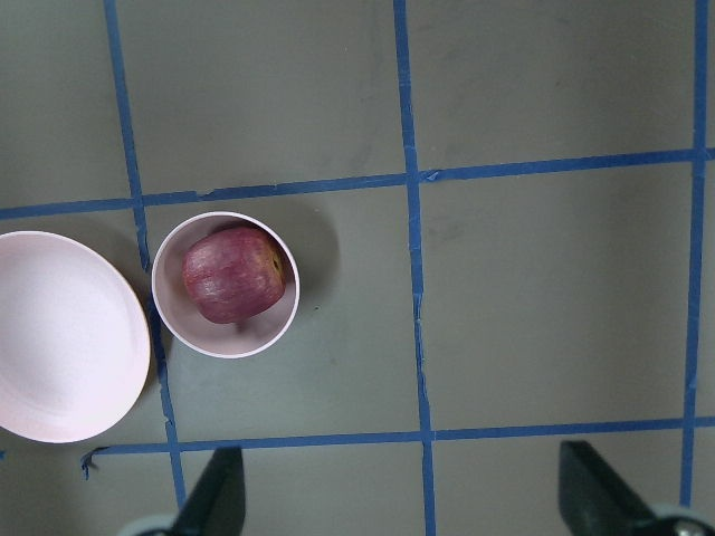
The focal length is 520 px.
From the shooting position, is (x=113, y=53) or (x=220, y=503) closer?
(x=220, y=503)

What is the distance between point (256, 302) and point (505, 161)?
23.6 centimetres

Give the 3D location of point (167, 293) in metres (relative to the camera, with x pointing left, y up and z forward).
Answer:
(0.158, -0.019, 0.428)

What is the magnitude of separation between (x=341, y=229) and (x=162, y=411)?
9.73 inches

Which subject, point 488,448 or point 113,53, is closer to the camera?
point 113,53

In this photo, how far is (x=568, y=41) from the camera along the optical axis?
41.6 cm

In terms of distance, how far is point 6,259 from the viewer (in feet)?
1.528

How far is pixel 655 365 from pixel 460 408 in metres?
0.175

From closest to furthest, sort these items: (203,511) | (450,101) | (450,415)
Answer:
(203,511)
(450,101)
(450,415)

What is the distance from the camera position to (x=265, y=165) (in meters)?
0.450

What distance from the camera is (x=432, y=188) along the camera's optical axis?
1.455 feet

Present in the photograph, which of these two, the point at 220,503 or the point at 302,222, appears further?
the point at 302,222

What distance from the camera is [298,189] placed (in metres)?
0.452

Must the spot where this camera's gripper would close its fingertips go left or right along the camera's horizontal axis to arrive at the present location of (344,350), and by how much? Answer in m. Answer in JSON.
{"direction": "left", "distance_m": 0.025}

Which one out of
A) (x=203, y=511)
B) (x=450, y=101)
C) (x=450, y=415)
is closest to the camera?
(x=203, y=511)

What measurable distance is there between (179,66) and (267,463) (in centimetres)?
37.1

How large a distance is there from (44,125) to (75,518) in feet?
1.271

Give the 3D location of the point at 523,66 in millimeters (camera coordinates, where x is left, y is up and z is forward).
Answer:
(-134, 166, 422)

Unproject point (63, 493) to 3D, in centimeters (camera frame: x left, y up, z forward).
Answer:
(29.8, -22.5, 52.0)

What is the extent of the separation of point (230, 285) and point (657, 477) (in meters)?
0.424

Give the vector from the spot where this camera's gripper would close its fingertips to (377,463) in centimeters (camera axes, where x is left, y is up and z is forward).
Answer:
(-0.5, -12.7, 33.3)

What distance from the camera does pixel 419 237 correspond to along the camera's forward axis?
45.2 cm

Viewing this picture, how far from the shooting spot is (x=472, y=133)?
1.422ft

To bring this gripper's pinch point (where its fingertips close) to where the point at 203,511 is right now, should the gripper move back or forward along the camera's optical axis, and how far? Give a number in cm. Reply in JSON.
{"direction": "back", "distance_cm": 4.8}

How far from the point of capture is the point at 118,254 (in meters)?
0.473

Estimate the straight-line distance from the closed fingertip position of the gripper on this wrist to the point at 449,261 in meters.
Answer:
0.308

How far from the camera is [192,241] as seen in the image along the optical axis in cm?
43.4
